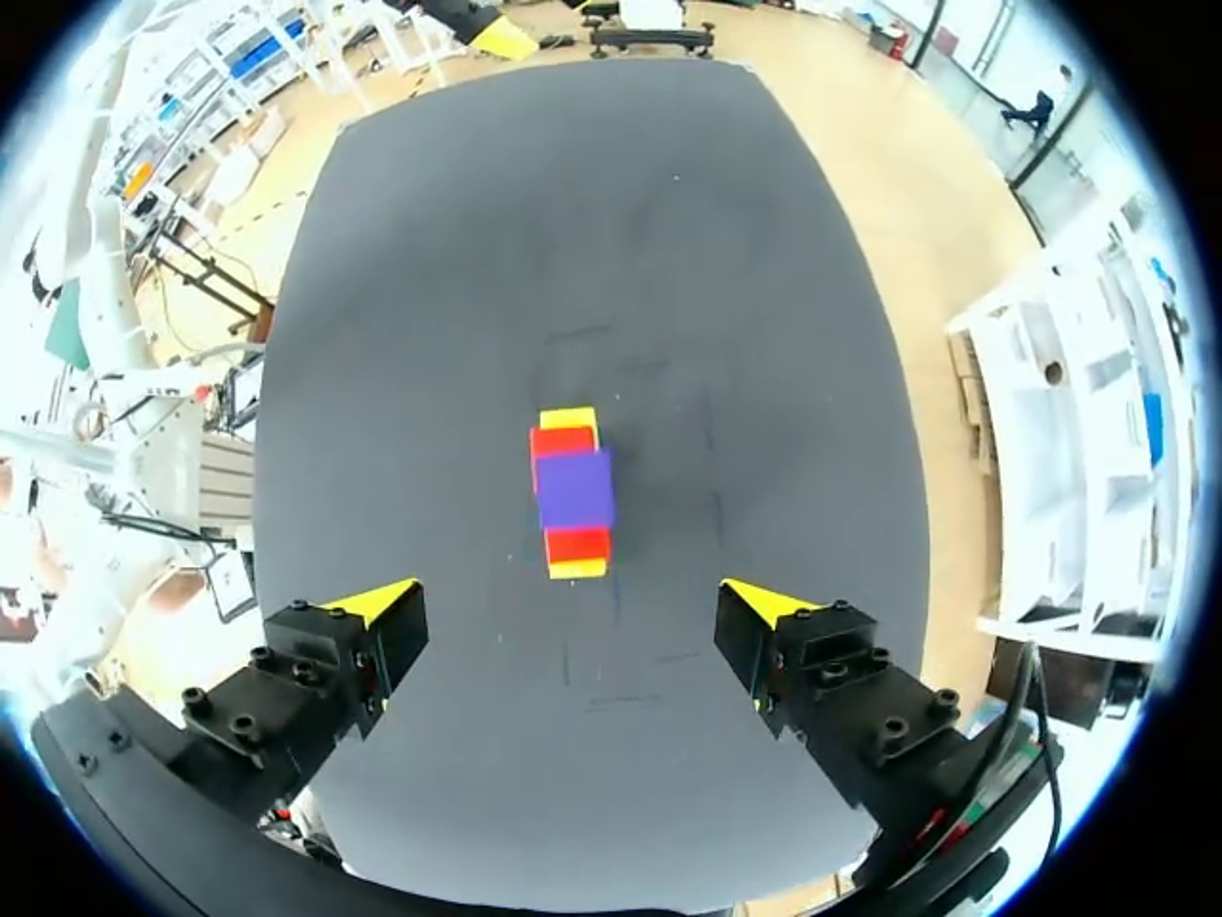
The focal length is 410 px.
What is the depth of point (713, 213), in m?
0.338
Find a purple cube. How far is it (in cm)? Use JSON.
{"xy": [575, 478], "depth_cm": 18.7}
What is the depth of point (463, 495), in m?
0.312
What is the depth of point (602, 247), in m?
0.339
